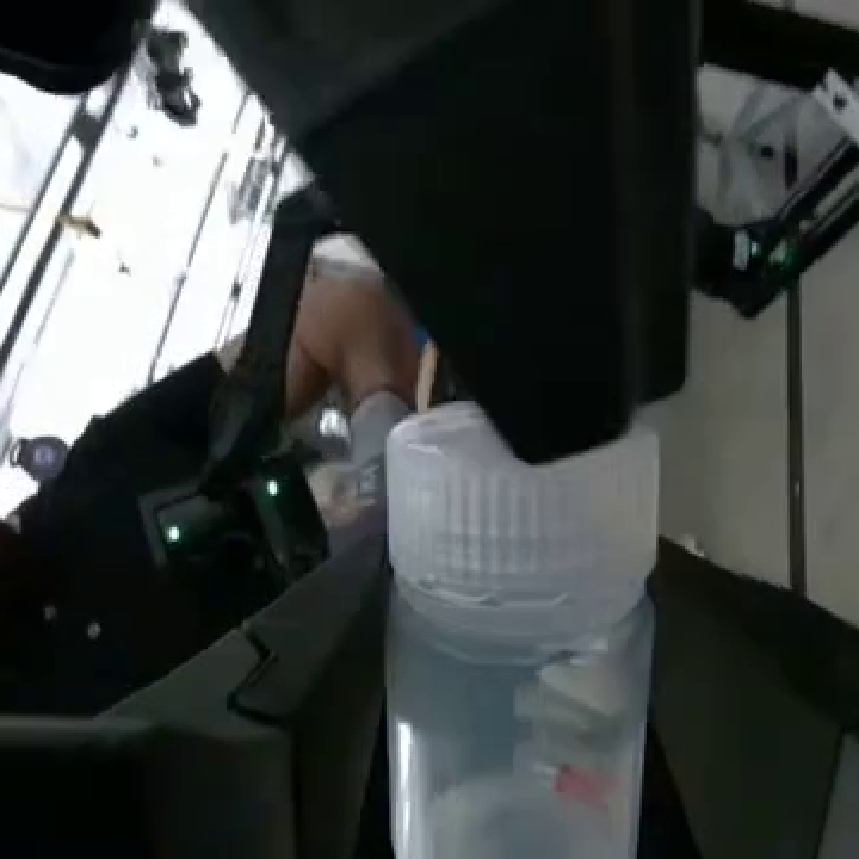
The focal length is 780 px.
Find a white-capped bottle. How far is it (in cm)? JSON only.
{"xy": [523, 540], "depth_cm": 7.8}
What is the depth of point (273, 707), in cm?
6.2
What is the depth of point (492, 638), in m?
0.081
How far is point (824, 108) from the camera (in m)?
0.527
